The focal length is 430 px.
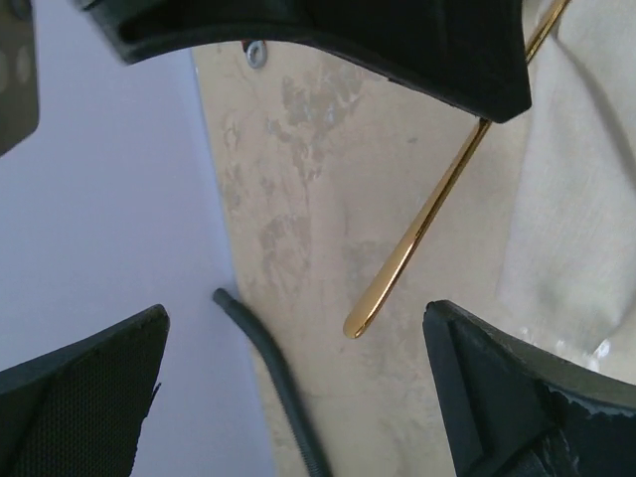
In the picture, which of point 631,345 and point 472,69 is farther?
point 631,345

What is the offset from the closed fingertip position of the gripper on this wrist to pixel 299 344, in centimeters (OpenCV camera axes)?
(-1.8, 10.5, 38.2)

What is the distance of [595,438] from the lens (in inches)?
2.15

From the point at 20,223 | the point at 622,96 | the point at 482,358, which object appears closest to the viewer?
the point at 482,358

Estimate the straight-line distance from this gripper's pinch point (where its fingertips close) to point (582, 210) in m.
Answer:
0.215

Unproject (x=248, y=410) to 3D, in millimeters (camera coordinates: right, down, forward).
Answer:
(-102, 255, 629)

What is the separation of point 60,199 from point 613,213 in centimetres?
55.8

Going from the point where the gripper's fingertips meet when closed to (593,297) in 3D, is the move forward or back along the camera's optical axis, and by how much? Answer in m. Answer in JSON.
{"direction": "forward", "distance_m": 0.121}

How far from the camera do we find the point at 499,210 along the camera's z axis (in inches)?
13.12

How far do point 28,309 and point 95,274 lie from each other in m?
0.079

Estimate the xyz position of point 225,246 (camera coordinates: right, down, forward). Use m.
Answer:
(-0.137, 0.013, 0.636)

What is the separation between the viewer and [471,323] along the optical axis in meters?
0.110

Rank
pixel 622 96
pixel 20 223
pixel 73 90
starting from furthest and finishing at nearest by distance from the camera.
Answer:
pixel 73 90 → pixel 20 223 → pixel 622 96

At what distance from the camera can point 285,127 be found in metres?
0.504

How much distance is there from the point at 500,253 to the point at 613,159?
0.355 feet

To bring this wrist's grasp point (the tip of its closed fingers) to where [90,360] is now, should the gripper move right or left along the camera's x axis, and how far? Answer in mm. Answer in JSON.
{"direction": "left", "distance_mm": 46}

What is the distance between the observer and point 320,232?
48.3 centimetres

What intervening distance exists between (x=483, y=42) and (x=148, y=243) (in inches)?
21.01

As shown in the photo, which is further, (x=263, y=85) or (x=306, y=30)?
(x=263, y=85)

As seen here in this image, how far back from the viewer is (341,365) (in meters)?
0.481

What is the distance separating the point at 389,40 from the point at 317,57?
1.207 feet

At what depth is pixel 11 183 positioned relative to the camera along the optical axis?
19.18 inches

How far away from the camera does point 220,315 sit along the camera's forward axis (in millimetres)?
625

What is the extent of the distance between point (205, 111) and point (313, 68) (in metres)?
0.231

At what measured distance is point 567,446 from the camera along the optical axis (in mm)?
61

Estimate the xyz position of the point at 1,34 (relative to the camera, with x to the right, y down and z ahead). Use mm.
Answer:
(-80, -51, 108)

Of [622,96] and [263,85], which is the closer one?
[622,96]
